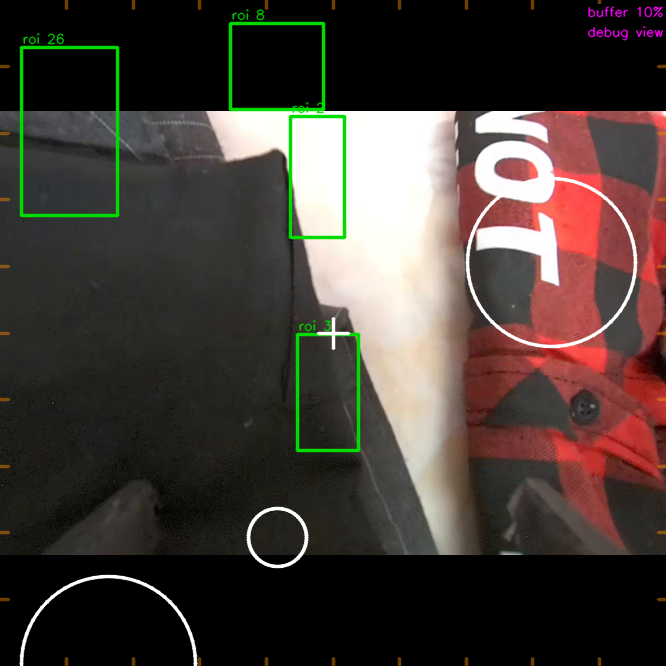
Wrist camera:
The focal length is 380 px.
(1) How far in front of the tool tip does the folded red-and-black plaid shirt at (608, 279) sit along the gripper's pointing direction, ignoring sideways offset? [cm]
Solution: 9.1 cm
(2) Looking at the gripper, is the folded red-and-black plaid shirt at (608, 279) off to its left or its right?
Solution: right
